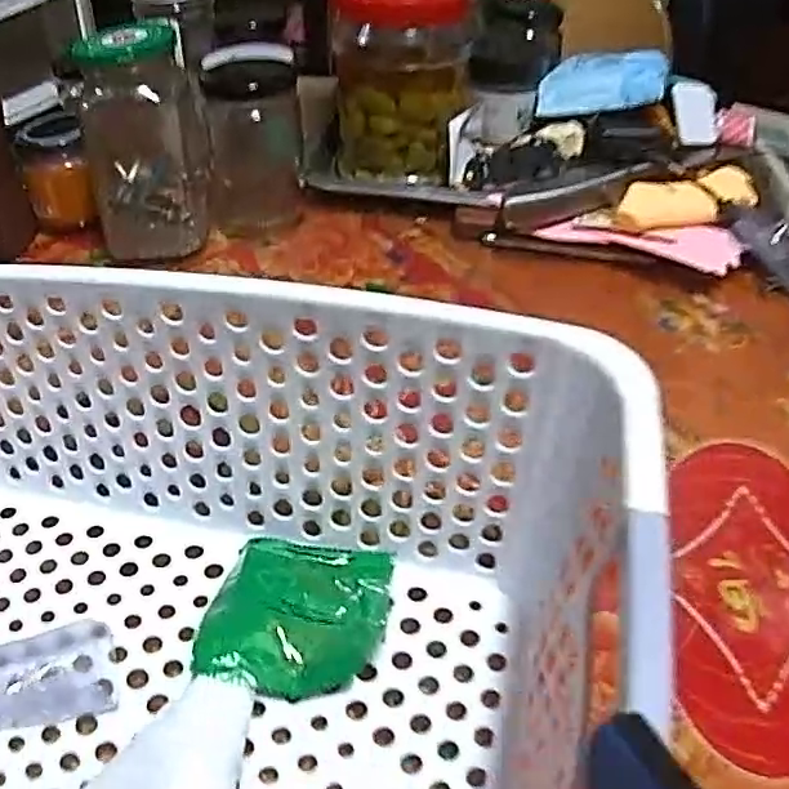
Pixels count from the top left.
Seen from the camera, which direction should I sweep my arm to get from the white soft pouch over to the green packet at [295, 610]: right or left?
Right
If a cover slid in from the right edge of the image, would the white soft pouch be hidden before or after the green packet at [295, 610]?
After
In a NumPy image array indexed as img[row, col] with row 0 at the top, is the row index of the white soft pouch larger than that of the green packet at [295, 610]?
Yes
